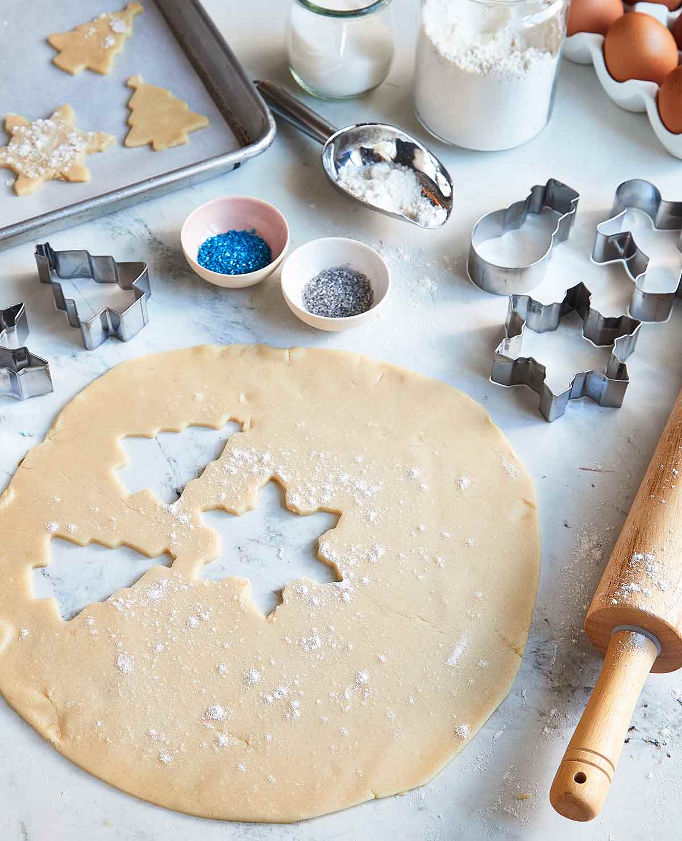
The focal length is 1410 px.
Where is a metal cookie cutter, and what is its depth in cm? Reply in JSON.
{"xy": [591, 332], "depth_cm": 98.4}
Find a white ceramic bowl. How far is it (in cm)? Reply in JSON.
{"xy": [235, 221], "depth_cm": 103.0}
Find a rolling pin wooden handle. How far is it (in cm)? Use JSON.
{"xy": [603, 726], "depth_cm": 80.1}
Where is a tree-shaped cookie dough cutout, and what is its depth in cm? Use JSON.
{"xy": [90, 573], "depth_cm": 89.5}
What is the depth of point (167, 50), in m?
1.123
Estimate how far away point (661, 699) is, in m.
0.864
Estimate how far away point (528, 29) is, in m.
1.013
